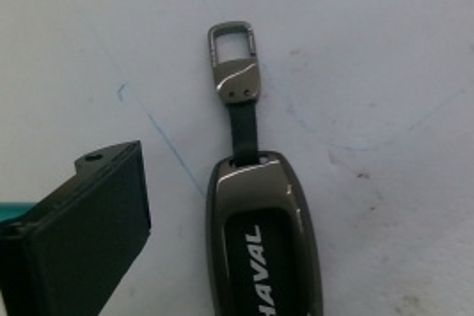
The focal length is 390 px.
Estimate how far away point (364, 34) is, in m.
0.188
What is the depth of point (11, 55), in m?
0.182
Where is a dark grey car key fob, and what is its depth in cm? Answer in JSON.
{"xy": [261, 235], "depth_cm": 14.6}
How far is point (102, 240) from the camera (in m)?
0.075
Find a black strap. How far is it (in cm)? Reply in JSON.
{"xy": [240, 110], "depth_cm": 16.8}
